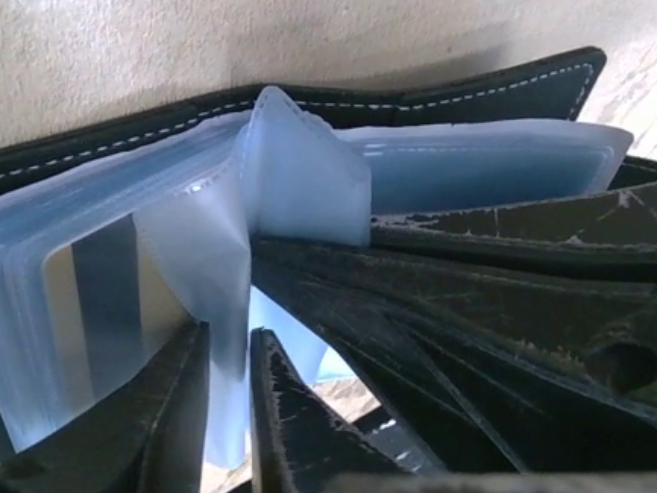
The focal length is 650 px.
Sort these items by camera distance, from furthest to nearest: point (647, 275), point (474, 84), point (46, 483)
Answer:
point (474, 84) > point (647, 275) > point (46, 483)

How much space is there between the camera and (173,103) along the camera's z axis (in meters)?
0.117

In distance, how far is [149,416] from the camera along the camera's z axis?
88 mm

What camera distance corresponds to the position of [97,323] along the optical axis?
4.86 inches

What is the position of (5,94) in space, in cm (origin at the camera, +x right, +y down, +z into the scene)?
(-5.1, -2.4, 9.7)

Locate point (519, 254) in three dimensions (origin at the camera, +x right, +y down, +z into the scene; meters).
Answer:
(0.033, 0.001, 0.117)

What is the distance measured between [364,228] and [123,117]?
52 millimetres

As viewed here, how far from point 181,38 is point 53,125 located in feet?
0.086

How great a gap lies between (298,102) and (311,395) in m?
0.058

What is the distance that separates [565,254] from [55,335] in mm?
92

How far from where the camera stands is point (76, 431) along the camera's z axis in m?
0.083

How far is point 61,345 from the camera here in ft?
0.399

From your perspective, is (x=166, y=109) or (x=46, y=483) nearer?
(x=46, y=483)

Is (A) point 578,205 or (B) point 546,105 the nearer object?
(A) point 578,205

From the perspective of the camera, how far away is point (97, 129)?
0.109m

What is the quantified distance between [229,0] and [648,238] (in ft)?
0.258

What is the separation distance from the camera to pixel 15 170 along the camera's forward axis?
4.01 inches

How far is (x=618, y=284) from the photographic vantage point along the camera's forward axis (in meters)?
0.105

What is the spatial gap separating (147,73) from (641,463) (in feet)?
0.345

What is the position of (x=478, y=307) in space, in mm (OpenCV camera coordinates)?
(25, 10, 113)

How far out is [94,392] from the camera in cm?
13.5

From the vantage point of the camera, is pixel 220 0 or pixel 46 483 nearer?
pixel 46 483

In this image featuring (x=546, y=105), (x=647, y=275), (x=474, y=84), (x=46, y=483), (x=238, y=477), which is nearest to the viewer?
(x=46, y=483)
